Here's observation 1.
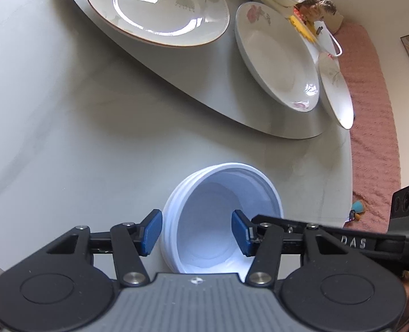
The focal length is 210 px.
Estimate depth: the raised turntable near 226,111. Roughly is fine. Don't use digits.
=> Twenty-six centimetres
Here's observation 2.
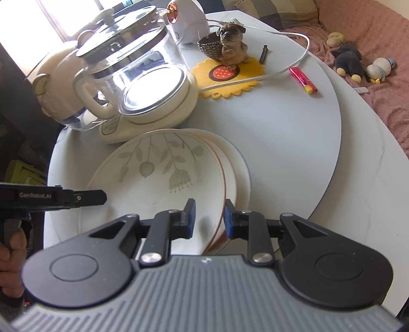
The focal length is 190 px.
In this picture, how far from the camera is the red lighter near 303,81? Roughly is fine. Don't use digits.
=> Thirty-one centimetres
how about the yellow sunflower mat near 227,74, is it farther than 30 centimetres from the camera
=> Yes
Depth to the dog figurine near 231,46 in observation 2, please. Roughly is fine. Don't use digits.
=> Thirty-four centimetres
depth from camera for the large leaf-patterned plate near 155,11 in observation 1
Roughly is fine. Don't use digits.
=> Twenty-one centimetres
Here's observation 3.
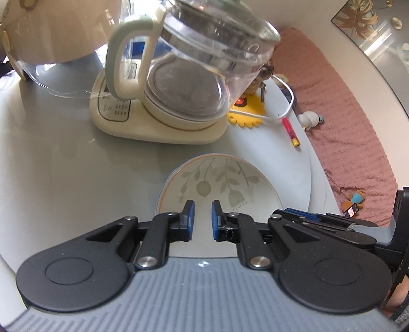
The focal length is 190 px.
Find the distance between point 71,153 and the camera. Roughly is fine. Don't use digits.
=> Twenty-three centimetres
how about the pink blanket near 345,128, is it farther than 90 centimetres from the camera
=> Yes
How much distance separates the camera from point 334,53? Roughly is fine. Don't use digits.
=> One hundred twenty-five centimetres
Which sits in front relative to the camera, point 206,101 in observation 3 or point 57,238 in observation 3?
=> Point 57,238 in observation 3
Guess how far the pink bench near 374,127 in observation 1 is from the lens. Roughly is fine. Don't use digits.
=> One hundred nineteen centimetres
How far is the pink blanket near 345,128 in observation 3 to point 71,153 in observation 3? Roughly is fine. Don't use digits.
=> One hundred fifty-seven centimetres
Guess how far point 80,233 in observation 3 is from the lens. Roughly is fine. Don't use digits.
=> Nineteen centimetres
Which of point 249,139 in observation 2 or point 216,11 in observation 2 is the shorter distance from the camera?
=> Point 249,139 in observation 2
